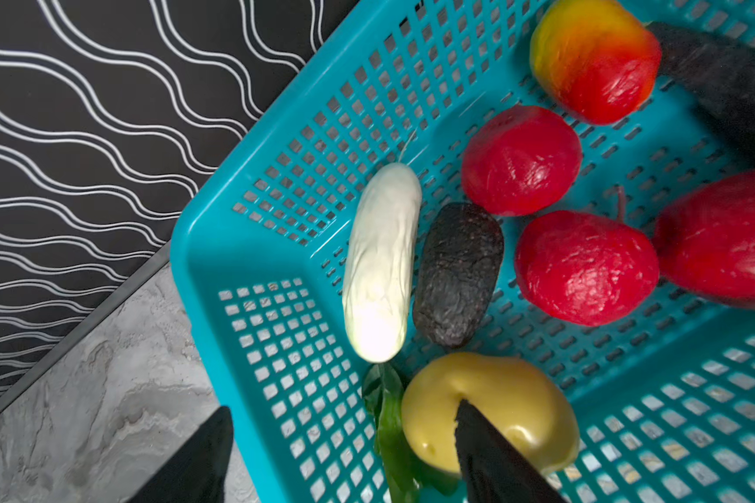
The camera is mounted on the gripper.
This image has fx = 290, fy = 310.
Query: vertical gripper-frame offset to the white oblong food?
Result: Nudge it 0.010 m up.
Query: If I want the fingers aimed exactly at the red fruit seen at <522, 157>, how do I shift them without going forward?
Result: Shift 0.096 m to the right and 0.061 m up.
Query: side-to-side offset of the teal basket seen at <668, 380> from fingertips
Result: 0.174 m to the right or so.
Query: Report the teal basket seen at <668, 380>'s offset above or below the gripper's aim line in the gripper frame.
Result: The TCP, moving up or down in the end effector's frame to center on the teal basket seen at <668, 380>, needs to go 0.038 m down.
